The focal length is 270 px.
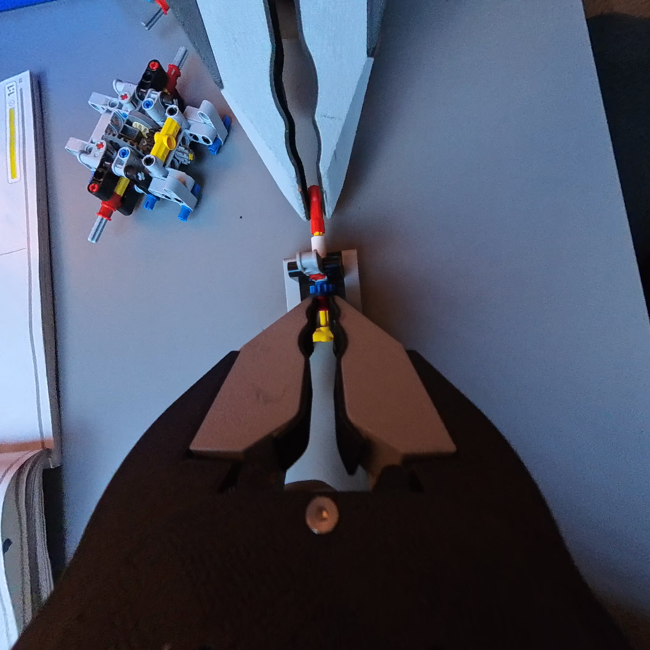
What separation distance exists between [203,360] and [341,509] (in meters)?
0.136

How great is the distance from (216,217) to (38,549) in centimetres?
21.3

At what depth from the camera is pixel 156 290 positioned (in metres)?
0.171

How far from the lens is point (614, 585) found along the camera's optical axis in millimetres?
126

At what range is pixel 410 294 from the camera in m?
0.152

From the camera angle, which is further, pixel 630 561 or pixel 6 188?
pixel 6 188

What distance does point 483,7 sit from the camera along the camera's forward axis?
16.2cm

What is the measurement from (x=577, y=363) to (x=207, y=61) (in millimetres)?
215

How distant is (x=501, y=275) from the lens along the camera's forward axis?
0.480 ft

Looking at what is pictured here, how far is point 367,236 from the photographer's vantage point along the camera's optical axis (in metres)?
0.158

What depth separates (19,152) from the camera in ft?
0.620

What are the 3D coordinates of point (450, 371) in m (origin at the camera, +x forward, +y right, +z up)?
(0.145, 0.066, -0.025)

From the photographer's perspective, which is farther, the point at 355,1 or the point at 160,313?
the point at 160,313

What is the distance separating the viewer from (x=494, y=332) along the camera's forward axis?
14.4cm

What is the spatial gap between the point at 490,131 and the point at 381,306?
11.7cm

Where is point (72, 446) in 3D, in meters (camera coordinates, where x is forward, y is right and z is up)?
(0.167, -0.155, -0.074)

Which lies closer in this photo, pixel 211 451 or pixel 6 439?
pixel 211 451

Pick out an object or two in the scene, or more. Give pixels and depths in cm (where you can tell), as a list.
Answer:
- white sleeve [319,243]
- red sleeve [315,211]: 14.1 cm
- blue gear [321,289]: 13.6 cm
- grey plate [353,277]: 14.6 cm
